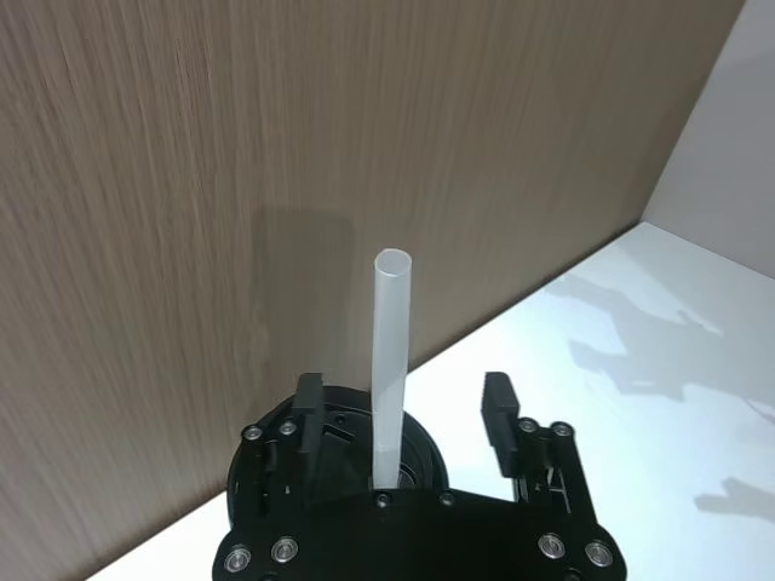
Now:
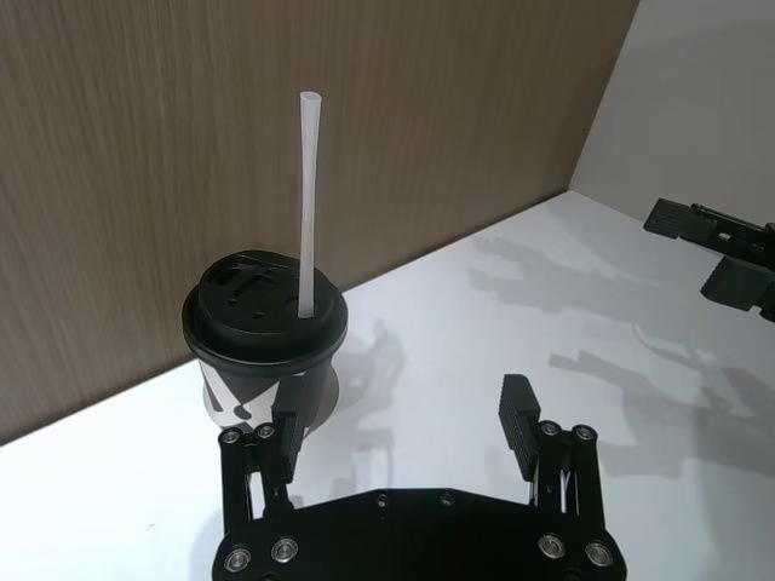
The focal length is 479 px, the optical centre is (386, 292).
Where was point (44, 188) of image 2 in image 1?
[32, 338]
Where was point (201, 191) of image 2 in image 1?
[247, 300]
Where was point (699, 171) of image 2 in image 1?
out of view
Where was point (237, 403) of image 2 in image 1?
out of view
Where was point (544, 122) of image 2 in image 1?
[630, 153]
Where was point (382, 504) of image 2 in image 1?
on the gripper
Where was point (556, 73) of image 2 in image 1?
[650, 97]
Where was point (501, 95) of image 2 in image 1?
[593, 130]
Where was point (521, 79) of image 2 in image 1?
[615, 109]
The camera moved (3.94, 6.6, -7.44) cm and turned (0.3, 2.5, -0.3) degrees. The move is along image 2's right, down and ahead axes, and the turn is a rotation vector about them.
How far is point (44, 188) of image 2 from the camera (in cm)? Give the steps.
Match in image 1: (32, 338)
Lens distortion: small
Without the rotation = (32, 338) rotated by (-0.3, -2.5, 0.3) degrees = (-2, 340)
Shift in y = 340 - 188 = 152 px
Pixels from centre = 340 - 292 = 48 px
Depth = (focal length × move down - pixels from centre × move ahead) / shift = (479 × 6.6 - 48 × (-7.44)) / 152 = (3161.4 - (-357.12)) / 152 = 3518.52 / 152 = 23.1 cm
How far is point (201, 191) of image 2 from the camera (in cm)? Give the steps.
Match in image 1: (247, 300)
Lens distortion: small
Without the rotation = (247, 300) rotated by (-0.3, -2.5, 0.3) degrees = (224, 302)
Shift in y = 302 - 191 = 111 px
Pixels from centre = 302 - 292 = 10 px
Depth = (focal length × move down - pixels from centre × move ahead) / shift = (479 × 6.6 - 10 × (-7.44)) / 111 = (3161.4 - (-74.4)) / 111 = 3235.8 / 111 = 29.2 cm
